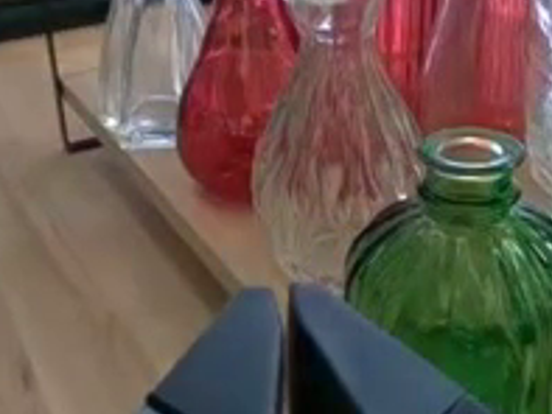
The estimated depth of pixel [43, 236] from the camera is 45.0 centimeters.
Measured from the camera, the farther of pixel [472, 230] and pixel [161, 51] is pixel [161, 51].
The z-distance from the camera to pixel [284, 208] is 31.3 centimeters.
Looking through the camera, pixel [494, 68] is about 36.1 centimeters away.
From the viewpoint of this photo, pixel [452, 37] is 35.7 centimeters away.
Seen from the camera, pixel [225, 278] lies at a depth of 34.5 centimeters.
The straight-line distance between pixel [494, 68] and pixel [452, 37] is 2.1 centimeters.
